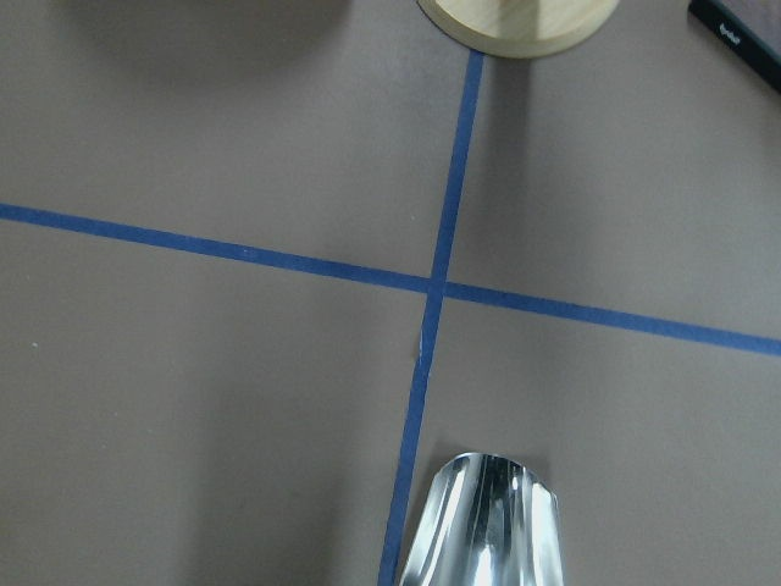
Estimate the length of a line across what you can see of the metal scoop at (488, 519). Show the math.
True size ≈ 8.1 cm
Endpoints: (421, 519), (557, 519)
Size in pixels = 557 - 421 = 136 px
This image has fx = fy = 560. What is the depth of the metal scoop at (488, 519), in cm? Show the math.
Distance from the camera = focal length · true size / size in pixels = 560 · 8.1 / 136 = 33.4 cm
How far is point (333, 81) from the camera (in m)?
0.377
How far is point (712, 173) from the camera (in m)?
0.371
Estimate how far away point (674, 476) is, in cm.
35.0
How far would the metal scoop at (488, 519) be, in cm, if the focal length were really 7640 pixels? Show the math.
Distance from the camera = focal length · true size / size in pixels = 7640 · 8.1 / 136 = 455.0 cm
